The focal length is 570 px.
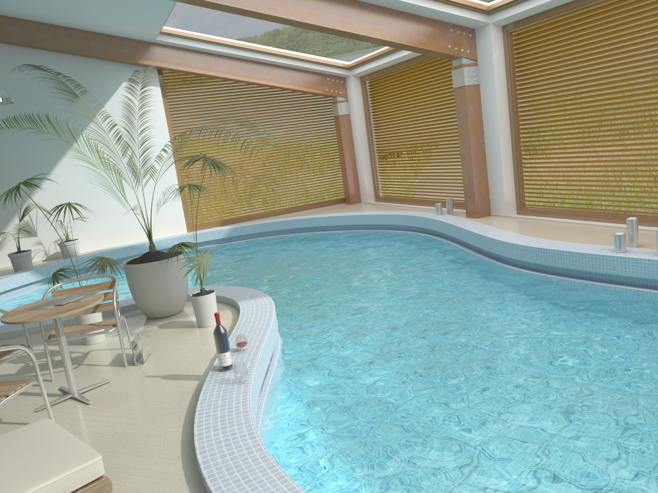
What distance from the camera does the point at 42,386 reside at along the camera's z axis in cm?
379

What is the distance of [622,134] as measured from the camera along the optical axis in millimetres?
7622

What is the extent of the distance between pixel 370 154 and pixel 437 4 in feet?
18.3

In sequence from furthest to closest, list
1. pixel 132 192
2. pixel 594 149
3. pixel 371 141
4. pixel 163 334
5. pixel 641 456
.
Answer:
1. pixel 594 149
2. pixel 371 141
3. pixel 132 192
4. pixel 163 334
5. pixel 641 456

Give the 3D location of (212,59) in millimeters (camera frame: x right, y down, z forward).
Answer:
(-2550, -4095, 12458)

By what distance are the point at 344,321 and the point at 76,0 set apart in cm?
746

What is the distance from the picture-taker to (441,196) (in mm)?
11804

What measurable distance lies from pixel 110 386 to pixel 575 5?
7317mm

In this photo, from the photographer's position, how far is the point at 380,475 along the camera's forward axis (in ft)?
10.6

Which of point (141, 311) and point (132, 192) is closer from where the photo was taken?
point (141, 311)

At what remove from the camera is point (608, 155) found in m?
7.87

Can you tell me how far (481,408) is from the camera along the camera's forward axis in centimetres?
381

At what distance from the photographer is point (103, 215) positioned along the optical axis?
12.2 m

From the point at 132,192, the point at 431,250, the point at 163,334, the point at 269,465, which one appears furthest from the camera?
the point at 132,192

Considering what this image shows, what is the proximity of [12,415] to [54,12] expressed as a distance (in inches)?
342

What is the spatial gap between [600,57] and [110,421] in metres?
7.43

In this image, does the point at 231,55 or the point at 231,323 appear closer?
the point at 231,323

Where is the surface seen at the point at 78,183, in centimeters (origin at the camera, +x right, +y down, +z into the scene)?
(-528, -132, 1198)

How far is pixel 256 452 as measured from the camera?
3.00m

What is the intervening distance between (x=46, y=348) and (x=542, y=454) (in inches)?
151

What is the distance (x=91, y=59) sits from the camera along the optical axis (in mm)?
11814

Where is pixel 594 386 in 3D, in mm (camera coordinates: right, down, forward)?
(1809, 958, 3889)
